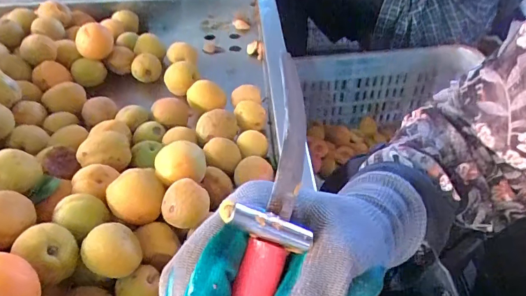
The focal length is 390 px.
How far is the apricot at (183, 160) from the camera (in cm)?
33.8
